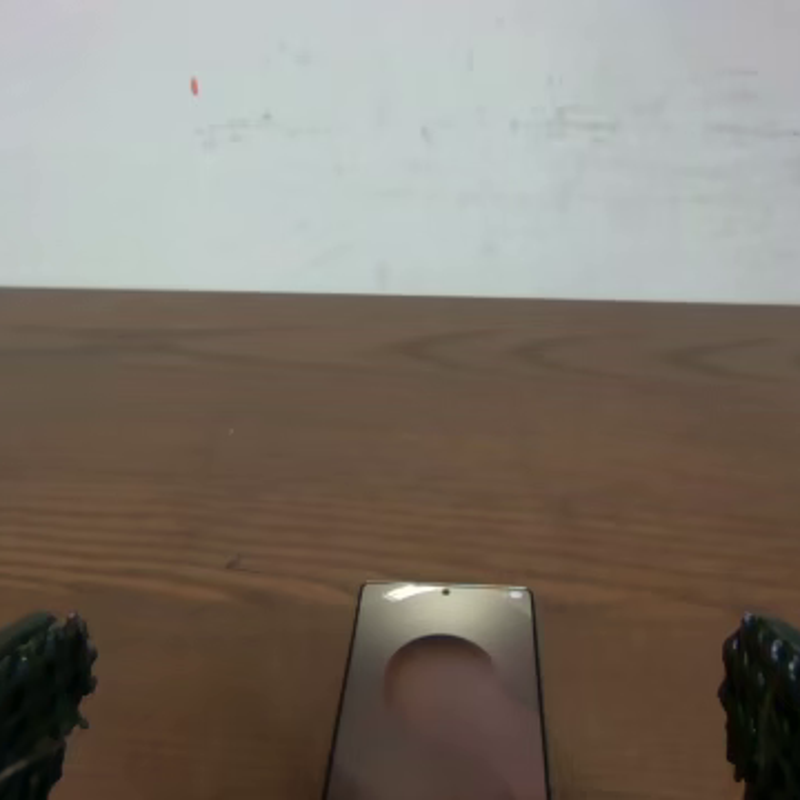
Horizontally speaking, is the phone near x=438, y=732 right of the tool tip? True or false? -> true
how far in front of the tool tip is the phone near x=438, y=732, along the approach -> 11.5 cm
